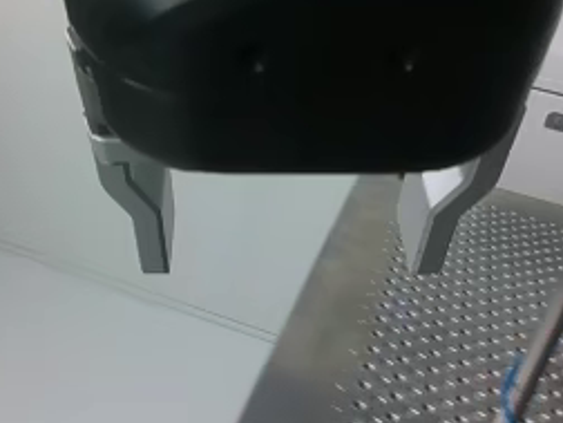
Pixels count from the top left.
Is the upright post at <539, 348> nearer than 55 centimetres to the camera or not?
yes
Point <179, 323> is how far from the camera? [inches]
61.0 inches
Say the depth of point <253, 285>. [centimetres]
151.1 centimetres
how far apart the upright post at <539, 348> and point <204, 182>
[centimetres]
114.6 centimetres
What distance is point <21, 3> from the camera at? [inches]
54.2 inches
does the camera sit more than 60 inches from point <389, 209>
no
